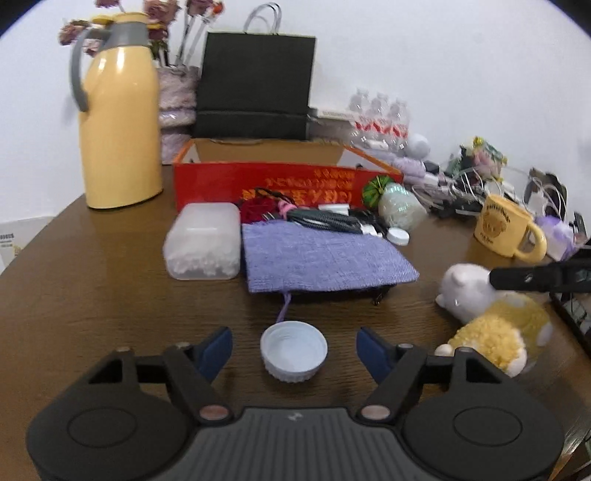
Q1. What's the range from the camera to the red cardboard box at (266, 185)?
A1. Around 14 inches

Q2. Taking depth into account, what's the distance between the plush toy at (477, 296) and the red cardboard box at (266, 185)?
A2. Around 11 inches

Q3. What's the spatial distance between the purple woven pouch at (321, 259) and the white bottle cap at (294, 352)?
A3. Around 4 inches

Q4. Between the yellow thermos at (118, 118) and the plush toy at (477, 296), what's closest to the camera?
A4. The plush toy

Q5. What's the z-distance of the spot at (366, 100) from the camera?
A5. Around 25 inches

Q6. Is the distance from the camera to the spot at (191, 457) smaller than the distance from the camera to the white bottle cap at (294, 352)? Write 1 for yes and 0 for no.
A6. 1

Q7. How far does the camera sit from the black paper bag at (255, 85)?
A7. Around 20 inches

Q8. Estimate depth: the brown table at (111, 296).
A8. Around 8 inches

